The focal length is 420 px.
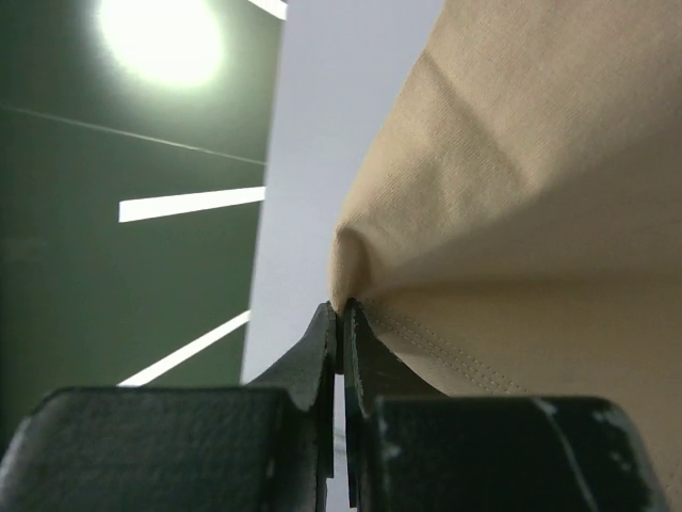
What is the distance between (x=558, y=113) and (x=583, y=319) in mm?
74

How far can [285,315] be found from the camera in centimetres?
62.2

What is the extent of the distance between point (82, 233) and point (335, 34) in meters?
0.850

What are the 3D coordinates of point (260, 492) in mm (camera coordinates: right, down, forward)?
(-7, 18, 32)

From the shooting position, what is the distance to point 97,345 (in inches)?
41.15

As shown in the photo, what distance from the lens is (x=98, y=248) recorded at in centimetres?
102.4

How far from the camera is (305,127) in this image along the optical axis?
0.538 m

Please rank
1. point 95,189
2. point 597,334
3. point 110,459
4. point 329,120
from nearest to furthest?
point 110,459, point 597,334, point 329,120, point 95,189

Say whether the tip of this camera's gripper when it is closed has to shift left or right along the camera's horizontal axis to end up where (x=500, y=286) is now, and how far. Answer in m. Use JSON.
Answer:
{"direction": "right", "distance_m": 0.059}

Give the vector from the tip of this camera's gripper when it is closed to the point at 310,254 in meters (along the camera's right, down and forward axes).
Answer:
(-0.048, -0.023, 0.425)

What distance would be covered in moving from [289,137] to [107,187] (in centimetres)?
68.6

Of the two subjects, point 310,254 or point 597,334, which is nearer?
point 597,334

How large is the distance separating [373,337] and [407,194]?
2.12 inches

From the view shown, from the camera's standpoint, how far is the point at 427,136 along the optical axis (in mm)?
138

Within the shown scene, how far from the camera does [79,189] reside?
3.309ft

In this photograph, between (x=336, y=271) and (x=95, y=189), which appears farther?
(x=95, y=189)

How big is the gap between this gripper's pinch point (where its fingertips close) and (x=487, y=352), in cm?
5.7

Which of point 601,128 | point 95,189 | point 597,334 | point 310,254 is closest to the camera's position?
point 601,128

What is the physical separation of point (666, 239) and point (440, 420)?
0.489 ft

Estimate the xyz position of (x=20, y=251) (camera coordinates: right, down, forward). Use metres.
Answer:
(-0.796, -0.016, 1.008)

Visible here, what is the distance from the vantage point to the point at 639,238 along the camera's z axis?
14.1cm

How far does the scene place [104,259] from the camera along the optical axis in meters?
1.028

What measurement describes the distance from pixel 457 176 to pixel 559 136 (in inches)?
1.35

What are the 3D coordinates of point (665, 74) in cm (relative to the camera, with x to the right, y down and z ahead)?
(9.4, -5.4, 12.3)

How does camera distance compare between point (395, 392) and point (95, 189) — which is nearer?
point (395, 392)

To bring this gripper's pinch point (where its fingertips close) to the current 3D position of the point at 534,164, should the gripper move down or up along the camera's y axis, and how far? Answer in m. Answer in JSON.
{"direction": "up", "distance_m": 0.049}

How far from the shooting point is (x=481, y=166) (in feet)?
0.456
